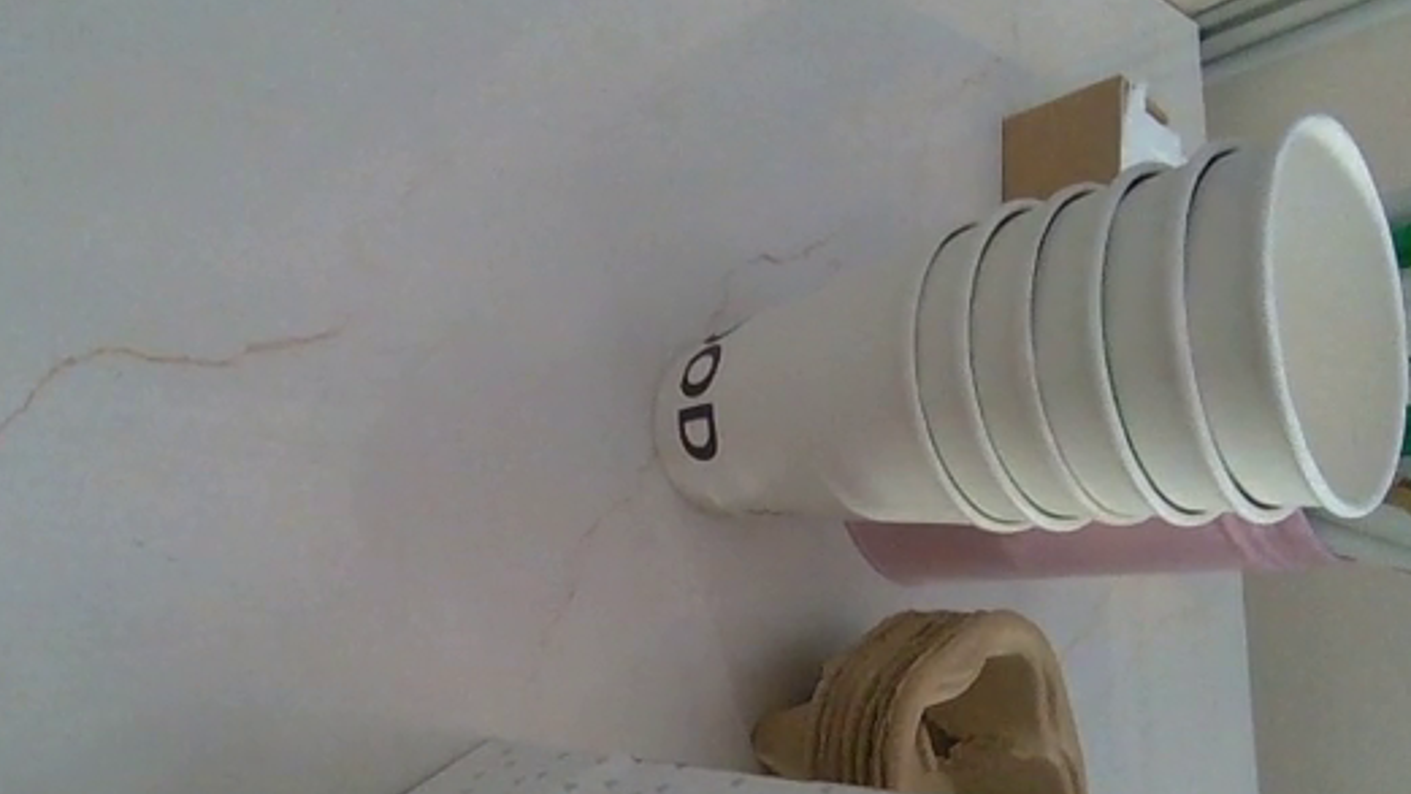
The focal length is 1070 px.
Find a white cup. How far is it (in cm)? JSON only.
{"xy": [1336, 448], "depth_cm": 24.8}
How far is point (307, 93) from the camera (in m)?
0.288
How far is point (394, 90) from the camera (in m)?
0.305
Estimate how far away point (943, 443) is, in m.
0.271
